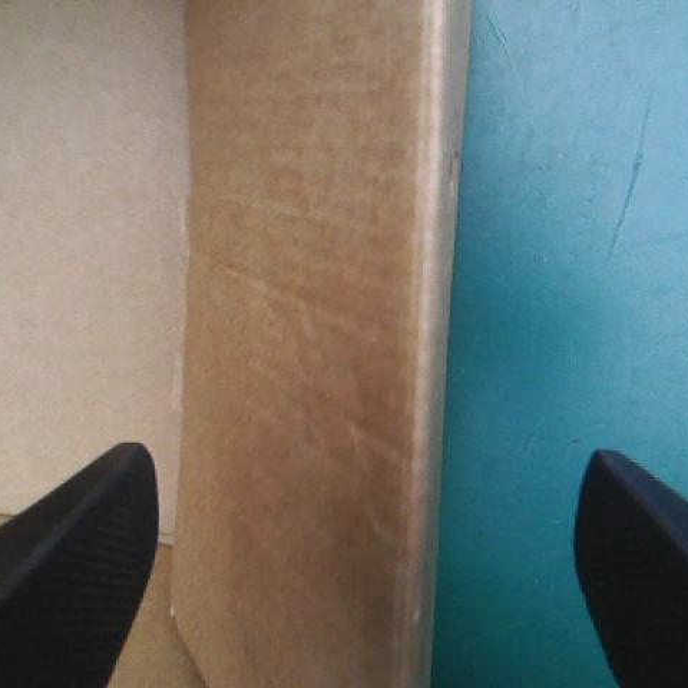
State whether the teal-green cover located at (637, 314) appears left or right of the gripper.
Right
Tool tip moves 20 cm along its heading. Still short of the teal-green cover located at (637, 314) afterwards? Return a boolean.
False
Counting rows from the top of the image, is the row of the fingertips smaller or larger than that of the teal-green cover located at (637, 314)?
Larger
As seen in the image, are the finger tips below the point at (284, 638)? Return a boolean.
False
